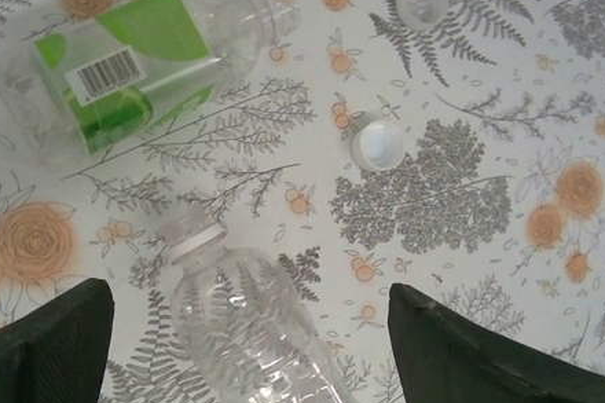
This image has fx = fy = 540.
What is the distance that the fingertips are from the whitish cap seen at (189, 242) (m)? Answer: Around 0.124 m
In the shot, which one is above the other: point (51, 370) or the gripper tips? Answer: The gripper tips
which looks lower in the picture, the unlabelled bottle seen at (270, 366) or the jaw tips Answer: The unlabelled bottle seen at (270, 366)
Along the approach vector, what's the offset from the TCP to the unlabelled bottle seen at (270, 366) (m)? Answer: Around 0.059 m
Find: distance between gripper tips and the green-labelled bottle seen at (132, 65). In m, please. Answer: Around 0.149 m
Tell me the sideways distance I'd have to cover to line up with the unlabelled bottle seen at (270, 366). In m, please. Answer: Right 0.014 m
